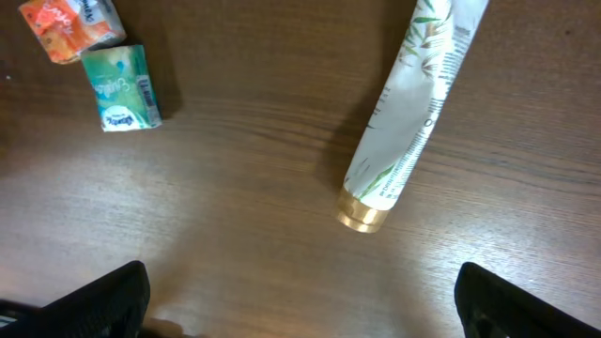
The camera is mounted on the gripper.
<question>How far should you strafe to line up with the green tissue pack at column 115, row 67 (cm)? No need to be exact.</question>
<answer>left: 16</answer>
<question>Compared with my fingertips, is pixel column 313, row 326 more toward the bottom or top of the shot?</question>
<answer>bottom</answer>
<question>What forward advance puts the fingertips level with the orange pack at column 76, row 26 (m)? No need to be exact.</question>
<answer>0.22</answer>
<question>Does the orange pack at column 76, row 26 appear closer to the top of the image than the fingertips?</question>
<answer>yes</answer>
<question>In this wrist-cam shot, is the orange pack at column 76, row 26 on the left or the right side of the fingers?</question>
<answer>left</answer>
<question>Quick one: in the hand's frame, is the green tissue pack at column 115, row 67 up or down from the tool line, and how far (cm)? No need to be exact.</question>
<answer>up: 4</answer>
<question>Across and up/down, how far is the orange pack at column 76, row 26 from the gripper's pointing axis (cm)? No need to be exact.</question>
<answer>left: 20, up: 7</answer>
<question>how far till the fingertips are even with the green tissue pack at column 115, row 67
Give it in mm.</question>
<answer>206</answer>
